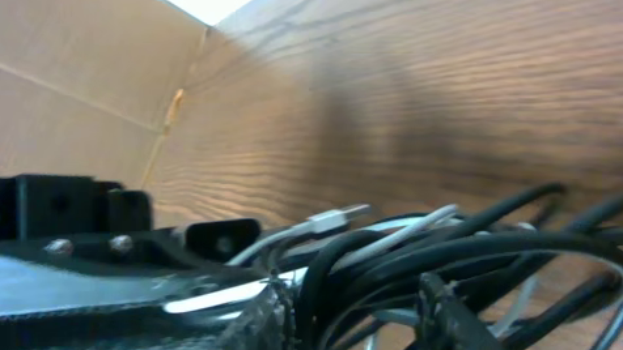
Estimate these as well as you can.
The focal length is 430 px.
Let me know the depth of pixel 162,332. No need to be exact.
about 114 mm

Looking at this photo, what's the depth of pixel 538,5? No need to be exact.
about 231 mm

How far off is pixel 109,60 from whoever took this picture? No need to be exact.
about 701 mm

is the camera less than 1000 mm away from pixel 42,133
yes

